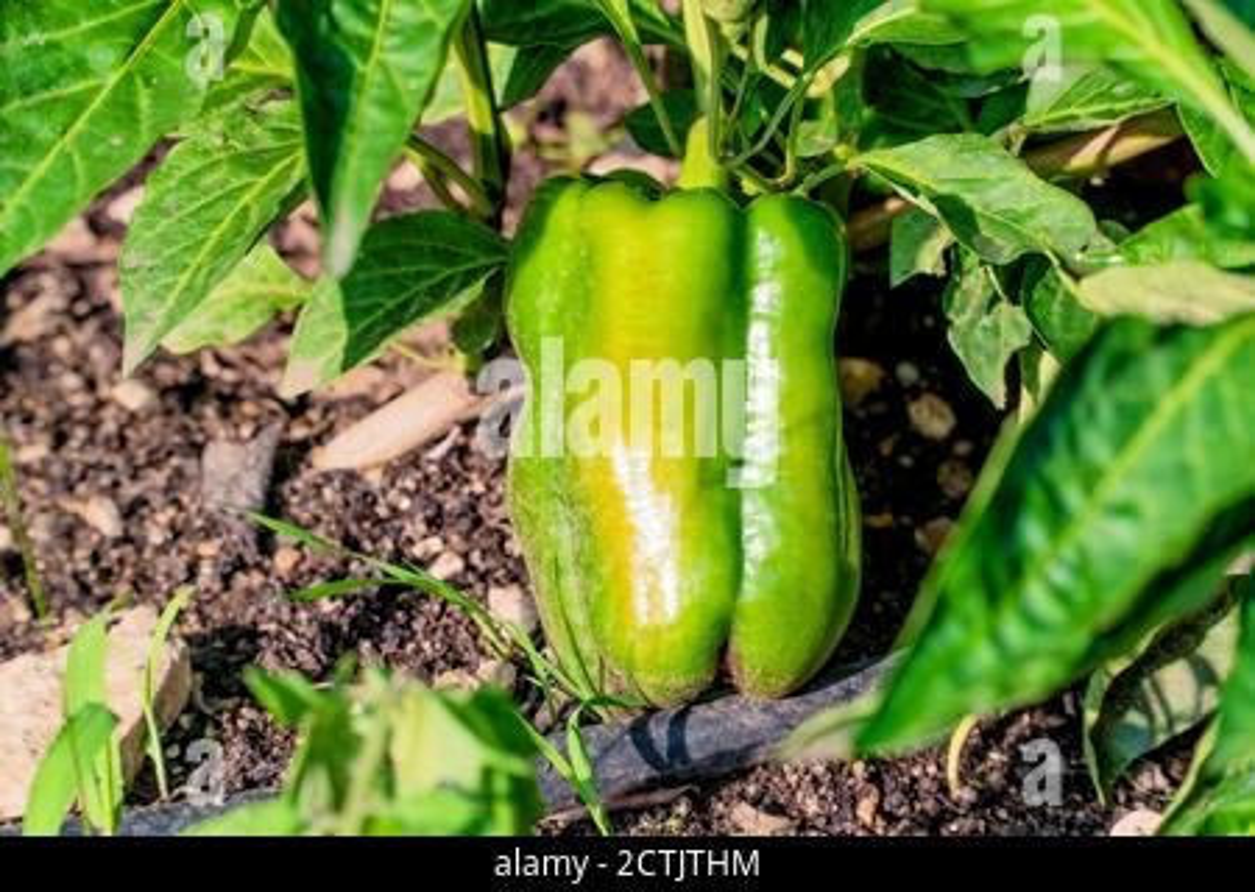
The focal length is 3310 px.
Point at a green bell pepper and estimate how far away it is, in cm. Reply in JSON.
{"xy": [648, 430], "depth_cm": 73.6}
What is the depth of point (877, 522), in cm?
84.1
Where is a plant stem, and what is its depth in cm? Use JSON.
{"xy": [1044, 165], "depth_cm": 82.8}
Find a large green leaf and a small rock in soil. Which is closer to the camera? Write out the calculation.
Large green leaf: pixel (204, 218), depth ≈ 73.6 cm
Small rock in soil: pixel (238, 472), depth ≈ 85.2 cm
Comparison: 73.6 < 85.2
Answer: large green leaf
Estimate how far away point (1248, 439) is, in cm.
58.8
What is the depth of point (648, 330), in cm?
73.8
